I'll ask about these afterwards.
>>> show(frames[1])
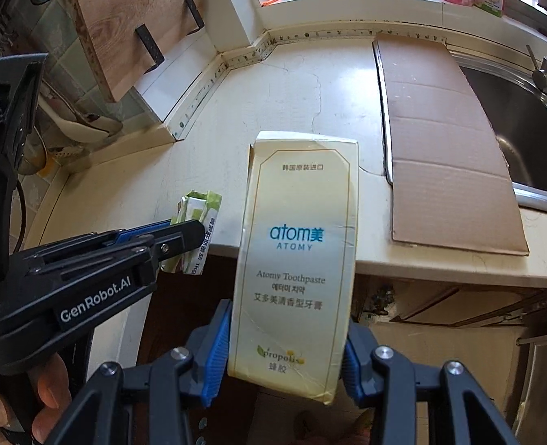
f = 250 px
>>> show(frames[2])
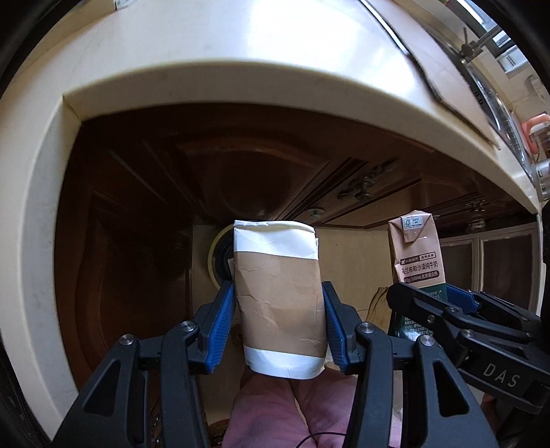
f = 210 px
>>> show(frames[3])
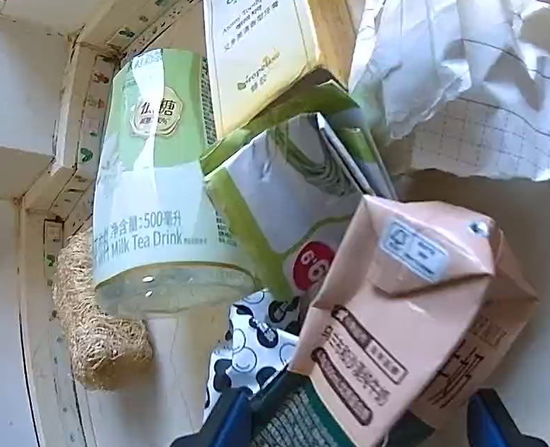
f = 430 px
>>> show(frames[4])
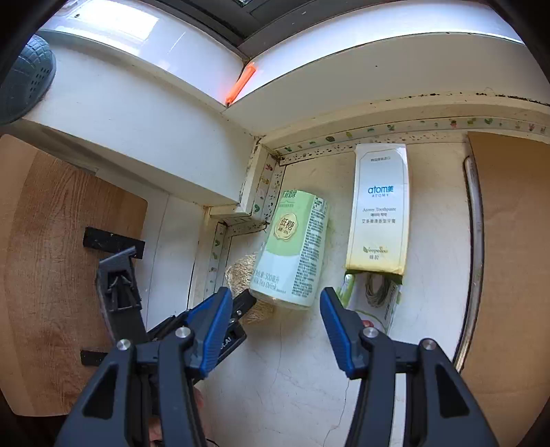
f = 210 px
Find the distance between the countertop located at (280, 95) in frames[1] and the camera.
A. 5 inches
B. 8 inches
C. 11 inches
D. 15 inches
D
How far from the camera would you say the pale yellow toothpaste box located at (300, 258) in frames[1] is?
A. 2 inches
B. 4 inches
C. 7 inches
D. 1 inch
B
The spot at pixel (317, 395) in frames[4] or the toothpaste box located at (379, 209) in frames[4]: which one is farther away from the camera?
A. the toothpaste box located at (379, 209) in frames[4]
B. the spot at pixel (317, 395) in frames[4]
B
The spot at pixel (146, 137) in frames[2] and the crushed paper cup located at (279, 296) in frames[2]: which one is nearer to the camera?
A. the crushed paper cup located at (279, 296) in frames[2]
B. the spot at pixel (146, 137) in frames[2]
A
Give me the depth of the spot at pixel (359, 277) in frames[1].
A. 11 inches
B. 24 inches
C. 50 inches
A
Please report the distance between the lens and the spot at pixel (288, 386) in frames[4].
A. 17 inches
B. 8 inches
B
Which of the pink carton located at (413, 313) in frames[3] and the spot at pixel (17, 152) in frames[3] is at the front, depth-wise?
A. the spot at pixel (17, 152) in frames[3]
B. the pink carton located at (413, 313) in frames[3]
B
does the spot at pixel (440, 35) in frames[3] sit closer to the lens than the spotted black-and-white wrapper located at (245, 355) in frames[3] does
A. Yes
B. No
A
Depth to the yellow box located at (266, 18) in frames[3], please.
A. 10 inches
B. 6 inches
B
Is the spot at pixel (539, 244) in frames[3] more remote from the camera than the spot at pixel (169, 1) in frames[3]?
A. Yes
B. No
B
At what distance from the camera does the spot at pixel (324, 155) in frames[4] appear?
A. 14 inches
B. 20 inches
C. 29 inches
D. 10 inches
D
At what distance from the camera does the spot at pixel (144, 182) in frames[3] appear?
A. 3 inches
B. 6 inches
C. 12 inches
B
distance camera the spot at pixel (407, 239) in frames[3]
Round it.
4 inches
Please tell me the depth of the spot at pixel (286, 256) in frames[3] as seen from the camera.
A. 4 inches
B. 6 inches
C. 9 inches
B
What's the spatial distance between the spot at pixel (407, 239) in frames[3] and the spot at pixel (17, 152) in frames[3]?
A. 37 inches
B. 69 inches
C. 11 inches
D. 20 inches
C
